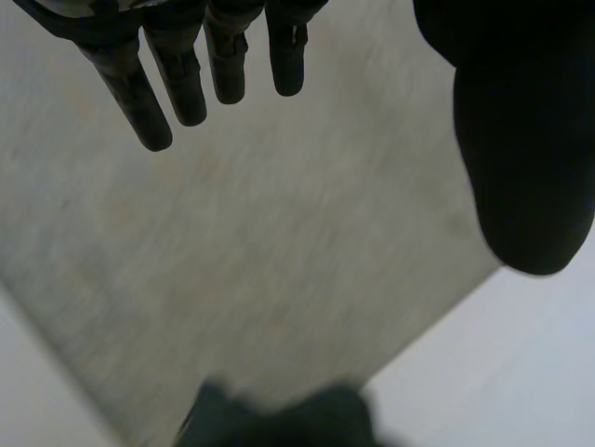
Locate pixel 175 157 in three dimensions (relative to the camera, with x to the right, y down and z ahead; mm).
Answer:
(-179, -100, 530)

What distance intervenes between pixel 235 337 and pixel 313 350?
119mm

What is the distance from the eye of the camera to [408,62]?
23.90 inches

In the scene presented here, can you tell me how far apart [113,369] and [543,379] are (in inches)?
20.50

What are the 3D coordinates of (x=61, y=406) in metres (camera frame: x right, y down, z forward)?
(-0.285, 0.217, 0.436)

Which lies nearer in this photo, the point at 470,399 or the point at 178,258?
the point at 470,399

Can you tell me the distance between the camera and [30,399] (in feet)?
1.402

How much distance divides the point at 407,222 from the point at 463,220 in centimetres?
10.2

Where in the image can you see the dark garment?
(280, 420)

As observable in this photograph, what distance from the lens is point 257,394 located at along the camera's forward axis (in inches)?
21.02

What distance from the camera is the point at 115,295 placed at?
506mm

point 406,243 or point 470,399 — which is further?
point 406,243

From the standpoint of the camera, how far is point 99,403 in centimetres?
49.5

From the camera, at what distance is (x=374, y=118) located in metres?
0.590

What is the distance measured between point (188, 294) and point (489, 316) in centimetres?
42.9

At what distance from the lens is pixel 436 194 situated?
0.604 metres

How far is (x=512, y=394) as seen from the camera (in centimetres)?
36.7

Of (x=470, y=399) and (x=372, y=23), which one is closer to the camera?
(x=470, y=399)
